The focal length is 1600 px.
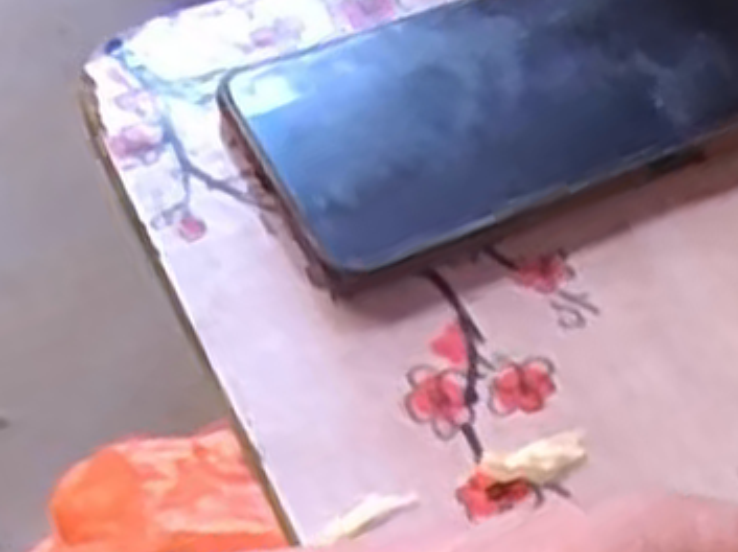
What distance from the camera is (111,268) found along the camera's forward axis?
39.67 inches

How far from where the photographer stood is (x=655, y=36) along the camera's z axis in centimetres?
42.7

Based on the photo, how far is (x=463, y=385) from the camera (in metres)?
0.365

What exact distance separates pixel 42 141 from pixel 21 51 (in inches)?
3.50

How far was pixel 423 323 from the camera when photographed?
0.377 m

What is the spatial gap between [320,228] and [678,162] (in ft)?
0.302

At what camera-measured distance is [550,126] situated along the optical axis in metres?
0.407

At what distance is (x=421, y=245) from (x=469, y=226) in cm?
1.3

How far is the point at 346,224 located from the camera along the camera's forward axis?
0.390 meters

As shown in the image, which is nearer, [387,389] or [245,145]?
[387,389]

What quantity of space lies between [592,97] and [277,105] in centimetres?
8.2

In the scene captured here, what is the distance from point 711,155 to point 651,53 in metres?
0.036

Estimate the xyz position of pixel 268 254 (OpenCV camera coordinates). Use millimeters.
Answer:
(-24, -5, 386)

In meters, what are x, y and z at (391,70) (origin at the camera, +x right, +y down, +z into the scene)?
(0.006, -0.054, 0.417)

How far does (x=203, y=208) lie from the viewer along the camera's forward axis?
15.64 inches

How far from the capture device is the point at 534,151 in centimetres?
40.3

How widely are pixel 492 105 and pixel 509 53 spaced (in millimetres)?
19

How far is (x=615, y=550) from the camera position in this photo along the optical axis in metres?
0.219

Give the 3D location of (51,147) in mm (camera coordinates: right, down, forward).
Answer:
(-204, -83, 1040)
